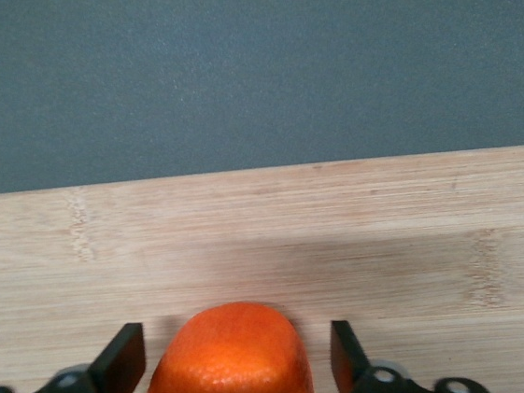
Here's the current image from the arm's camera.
How far to the left or right of where the gripper is pointing is the wooden cutting board at 430,250 in millimeters? Use signs: + is right.
+87
vertical gripper-frame offset to the wooden cutting board at 430,250 in millimeters? Use signs: + is up.
+44
